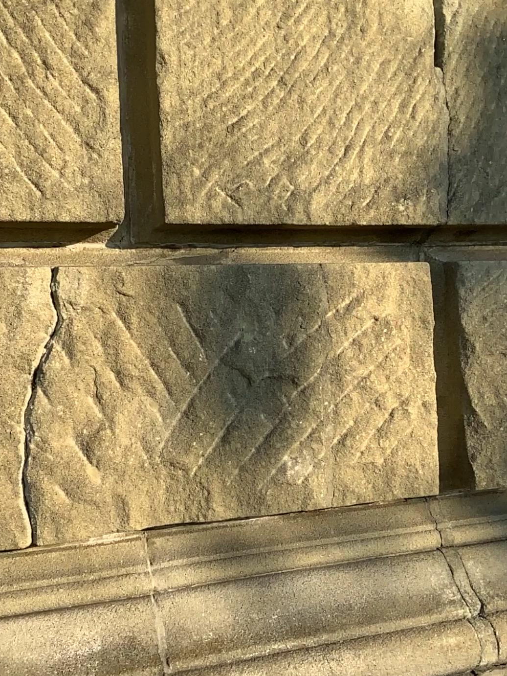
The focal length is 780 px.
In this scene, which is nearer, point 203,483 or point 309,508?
point 203,483

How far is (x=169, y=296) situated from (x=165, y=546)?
0.45 metres

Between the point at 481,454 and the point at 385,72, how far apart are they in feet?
2.44

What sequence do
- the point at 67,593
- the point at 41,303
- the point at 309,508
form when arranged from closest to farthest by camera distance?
1. the point at 41,303
2. the point at 67,593
3. the point at 309,508

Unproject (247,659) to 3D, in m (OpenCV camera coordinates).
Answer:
(-0.01, 0.53, 1.29)

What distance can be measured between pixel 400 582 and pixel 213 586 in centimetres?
36

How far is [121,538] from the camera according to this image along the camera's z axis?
4.27 feet

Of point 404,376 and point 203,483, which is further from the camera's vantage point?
point 404,376

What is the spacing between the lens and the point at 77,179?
1.23 m

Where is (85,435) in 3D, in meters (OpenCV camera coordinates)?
(-0.27, 0.16, 1.25)

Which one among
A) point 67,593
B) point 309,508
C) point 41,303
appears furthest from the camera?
point 309,508

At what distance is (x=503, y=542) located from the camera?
5.13ft

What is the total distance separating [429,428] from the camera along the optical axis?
4.82 ft

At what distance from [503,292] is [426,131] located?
0.35 meters

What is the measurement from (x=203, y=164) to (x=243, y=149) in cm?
8

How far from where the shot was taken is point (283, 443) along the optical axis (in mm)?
1364

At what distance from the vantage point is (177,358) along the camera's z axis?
1298 millimetres

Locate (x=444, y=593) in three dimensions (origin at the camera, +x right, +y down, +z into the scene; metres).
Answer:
(0.36, 0.48, 1.46)

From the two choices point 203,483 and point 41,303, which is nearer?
point 41,303

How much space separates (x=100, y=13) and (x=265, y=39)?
286 millimetres

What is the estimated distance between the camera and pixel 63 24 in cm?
122

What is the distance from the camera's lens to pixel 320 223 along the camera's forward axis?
1399 millimetres

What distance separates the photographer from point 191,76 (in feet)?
4.28
